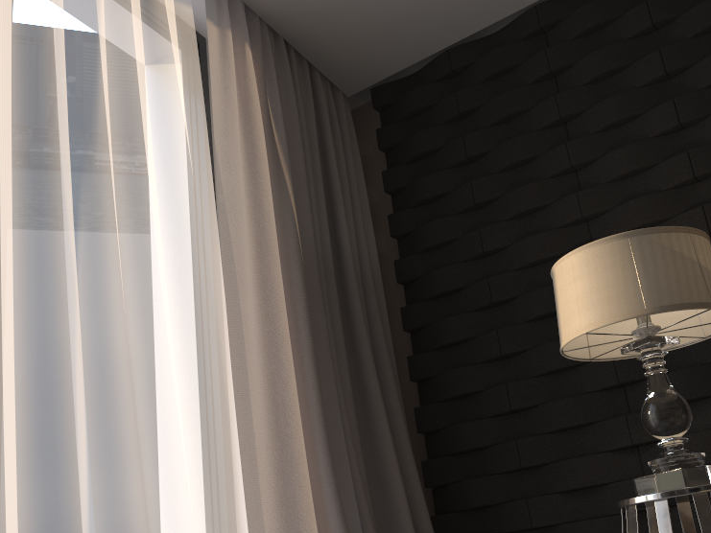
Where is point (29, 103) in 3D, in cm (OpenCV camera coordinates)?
(-77, -39, 206)

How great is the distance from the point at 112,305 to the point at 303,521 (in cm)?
83

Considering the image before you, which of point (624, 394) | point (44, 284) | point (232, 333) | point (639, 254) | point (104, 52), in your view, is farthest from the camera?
point (624, 394)

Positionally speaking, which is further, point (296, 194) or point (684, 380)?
point (296, 194)

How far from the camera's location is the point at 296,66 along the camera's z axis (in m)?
3.35

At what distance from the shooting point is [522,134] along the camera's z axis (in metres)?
3.13

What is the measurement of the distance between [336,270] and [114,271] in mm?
1203

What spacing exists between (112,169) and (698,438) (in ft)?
6.06

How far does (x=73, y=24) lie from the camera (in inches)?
90.0

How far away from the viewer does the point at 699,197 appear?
8.86 ft

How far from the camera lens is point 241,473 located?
238 cm

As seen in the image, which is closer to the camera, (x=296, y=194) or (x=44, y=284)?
(x=44, y=284)

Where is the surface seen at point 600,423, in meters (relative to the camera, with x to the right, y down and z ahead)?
(0.80, 0.51, 2.71)

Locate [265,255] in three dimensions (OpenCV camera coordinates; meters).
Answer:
(-0.28, -0.03, 2.70)

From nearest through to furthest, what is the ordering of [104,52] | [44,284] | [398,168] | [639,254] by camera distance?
1. [44,284]
2. [639,254]
3. [104,52]
4. [398,168]

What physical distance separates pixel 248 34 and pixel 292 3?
7.6 inches

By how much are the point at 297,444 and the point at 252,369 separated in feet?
0.84

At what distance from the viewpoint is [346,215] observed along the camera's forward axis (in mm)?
3355

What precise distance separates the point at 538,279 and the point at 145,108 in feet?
4.77

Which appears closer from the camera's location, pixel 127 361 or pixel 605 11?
pixel 127 361

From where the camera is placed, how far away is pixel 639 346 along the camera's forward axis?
214cm

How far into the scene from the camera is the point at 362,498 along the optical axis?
2.66 meters

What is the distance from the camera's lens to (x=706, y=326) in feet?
7.51
